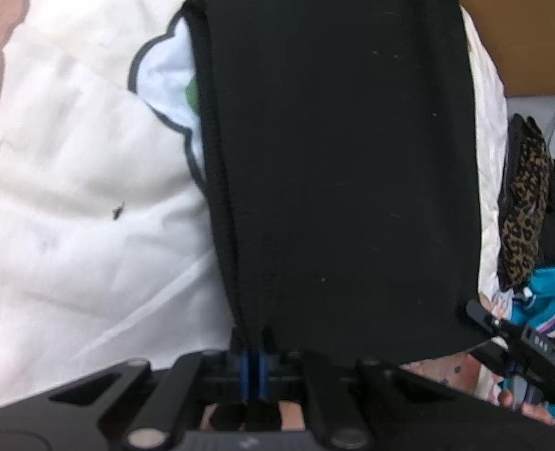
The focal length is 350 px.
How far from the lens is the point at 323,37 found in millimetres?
182

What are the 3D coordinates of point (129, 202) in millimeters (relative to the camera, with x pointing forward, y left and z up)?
(120, 54, 9)

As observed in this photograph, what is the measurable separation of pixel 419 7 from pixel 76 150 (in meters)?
0.289

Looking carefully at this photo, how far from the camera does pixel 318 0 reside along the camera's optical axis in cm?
18.0

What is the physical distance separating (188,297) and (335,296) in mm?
89

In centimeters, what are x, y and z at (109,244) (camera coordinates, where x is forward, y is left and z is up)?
(11.6, 6.1, -0.6)

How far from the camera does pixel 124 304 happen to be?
12.0 centimetres

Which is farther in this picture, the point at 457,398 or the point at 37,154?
the point at 37,154

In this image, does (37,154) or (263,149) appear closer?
(37,154)

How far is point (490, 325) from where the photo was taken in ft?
0.938

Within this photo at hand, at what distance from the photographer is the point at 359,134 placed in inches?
7.90

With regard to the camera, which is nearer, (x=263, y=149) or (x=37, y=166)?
(x=37, y=166)

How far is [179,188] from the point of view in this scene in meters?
0.133

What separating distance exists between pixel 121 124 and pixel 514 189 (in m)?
0.517

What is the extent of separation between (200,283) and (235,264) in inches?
0.67

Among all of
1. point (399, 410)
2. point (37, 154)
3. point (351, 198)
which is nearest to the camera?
point (399, 410)

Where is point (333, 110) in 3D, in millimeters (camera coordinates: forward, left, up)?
(188, -32, 65)

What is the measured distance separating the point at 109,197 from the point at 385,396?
108 mm

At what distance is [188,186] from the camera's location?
136 mm

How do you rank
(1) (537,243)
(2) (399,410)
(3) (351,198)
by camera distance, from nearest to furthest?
(2) (399,410)
(3) (351,198)
(1) (537,243)

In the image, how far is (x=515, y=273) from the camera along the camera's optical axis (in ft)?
1.337

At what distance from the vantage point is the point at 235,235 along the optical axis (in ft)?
0.466

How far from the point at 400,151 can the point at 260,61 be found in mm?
118
